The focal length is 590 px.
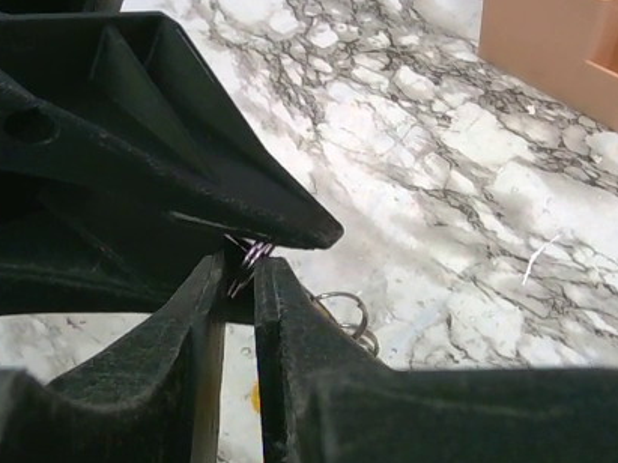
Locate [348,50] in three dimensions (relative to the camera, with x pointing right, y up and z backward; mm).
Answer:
(31, 144, -466)

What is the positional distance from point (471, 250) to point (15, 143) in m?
0.29

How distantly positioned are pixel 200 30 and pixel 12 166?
42.8 centimetres

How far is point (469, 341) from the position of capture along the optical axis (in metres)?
0.33

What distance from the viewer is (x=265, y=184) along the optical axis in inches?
6.06

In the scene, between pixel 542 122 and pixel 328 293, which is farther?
pixel 542 122

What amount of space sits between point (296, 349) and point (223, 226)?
61 millimetres

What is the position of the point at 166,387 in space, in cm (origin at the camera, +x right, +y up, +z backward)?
(-1.7, -1.8, -7.1)

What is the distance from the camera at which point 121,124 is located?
14.0 cm

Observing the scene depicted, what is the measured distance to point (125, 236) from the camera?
5.95 inches

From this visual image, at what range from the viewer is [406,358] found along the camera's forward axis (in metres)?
0.33

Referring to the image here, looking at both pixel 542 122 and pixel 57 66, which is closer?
pixel 57 66

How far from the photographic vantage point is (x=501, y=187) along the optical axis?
0.38 metres

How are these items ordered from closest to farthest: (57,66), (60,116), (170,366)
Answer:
(170,366) → (60,116) → (57,66)

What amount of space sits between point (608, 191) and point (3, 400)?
0.39 meters

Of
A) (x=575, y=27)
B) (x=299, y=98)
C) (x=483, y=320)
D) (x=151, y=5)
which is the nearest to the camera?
(x=483, y=320)

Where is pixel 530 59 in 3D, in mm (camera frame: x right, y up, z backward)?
(150, 117, -404)

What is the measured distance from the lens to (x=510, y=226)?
366 mm

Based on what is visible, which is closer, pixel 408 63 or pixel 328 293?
pixel 328 293

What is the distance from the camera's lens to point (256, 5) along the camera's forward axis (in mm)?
514

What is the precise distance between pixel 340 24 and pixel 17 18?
15.55 inches

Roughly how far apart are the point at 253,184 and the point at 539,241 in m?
0.26

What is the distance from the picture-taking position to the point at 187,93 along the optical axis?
6.37 inches
